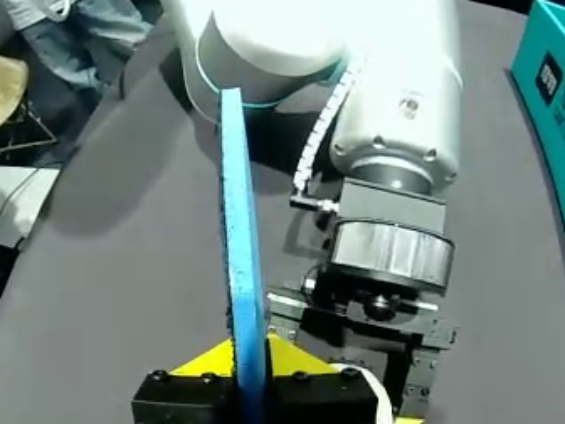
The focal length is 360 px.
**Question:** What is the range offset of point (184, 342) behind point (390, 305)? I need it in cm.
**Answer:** Looks like 8.1 cm.

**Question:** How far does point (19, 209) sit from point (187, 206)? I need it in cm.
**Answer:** They're about 57.5 cm apart.

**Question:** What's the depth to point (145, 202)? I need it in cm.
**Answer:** About 36.1 cm.

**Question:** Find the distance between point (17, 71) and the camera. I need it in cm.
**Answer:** Roughly 123.1 cm from the viewpoint.

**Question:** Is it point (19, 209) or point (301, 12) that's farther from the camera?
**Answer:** Point (19, 209) sits farther back.

